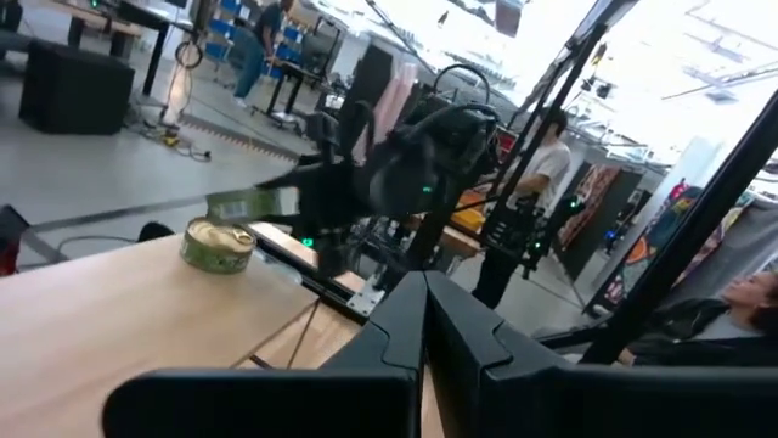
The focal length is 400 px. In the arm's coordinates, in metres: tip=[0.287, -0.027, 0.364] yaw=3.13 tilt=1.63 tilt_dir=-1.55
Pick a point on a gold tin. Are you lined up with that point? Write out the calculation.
Gold tin: pixel (219, 243)
Where the gripper would land if it went straight down: below the image
Error right in the image ≈ -0.148 m
Error up in the image ≈ 0.339 m
Image right, in the arm's axes = (cos(yaw), sin(yaw)) = (cos(3.13), sin(3.13)) = (-1.000, 0.012)
Image up, in the arm's axes = (-sin(yaw), cos(yaw)) = (-0.012, -1.000)
Move = error right × image right + error up × image up = -0.148 × (-1.000, 0.012) + 0.339 × (-0.012, -1.000) = (0.144, -0.341) m
Goal = tip + move = (0.287, -0.027) + (0.144, -0.341) = (0.431, -0.368) m
Length of the move = √(0.144² + (-0.341)²) = 0.370 m
Lined up (within 0.02 m)? 0.370 ≥ 0.02, so no
